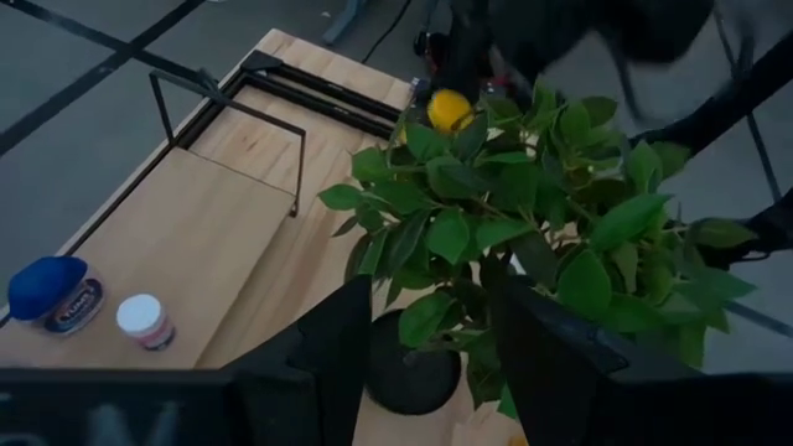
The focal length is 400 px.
If the image is read out row by row starting from the top, is the blue round medicine bottle at x=56, y=290 reached before the plant?
A) yes
B) no
-> B)
Ranking the objects by how close they appear to the image's bottom edge, closest first, does the blue round medicine bottle at x=56, y=290 rank above the plant?
A) no
B) yes
-> B)
Would the test x > width / 2 evaluate to true for the plant?
A) yes
B) no
-> A)
Moving the blue round medicine bottle at x=56, y=290 which way, left or right, would make it more off-centre in the picture?
A) right
B) left
-> B)
Measuring how far the blue round medicine bottle at x=56, y=290 is from the plant, with the tape's end hooked on the plant, which way does the tape run across the photo: right or left?
A) right
B) left
-> B)
Would the plant lead if the blue round medicine bottle at x=56, y=290 and the plant got reeled in toward the camera together?
A) yes
B) no
-> A)
